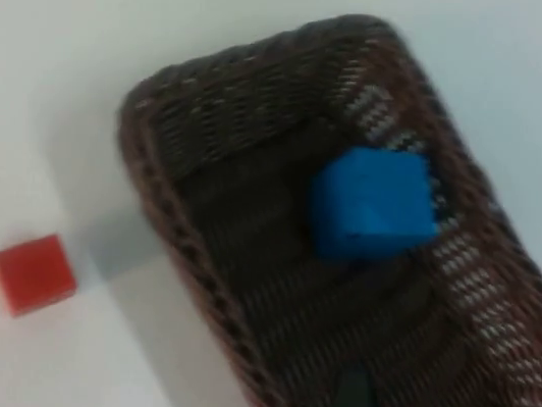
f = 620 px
When sorting by increasing size, is it an error if the red block at pixel (33, 271) comes earlier than the small blue cube at pixel (370, 197)?
(A) no (B) yes
A

If each had a box made to fit it snugly and you swapped their boxes, which would rattle around loosely, the red block at pixel (33, 271) or the small blue cube at pixel (370, 197)?
(A) the red block (B) the small blue cube
A

Was the camera aimed too far left to have the red block at pixel (33, 271) centred?
(A) yes (B) no
B

Which direction, left or right, must x grow across the image so that the red block at pixel (33, 271) gets a smaller x than the small blue cube at pixel (370, 197)?
(A) left (B) right
B

I want a half-size crop that includes the part of the basket at pixel (465, 340). Which half do I discard, left or right?
(A) left (B) right
A

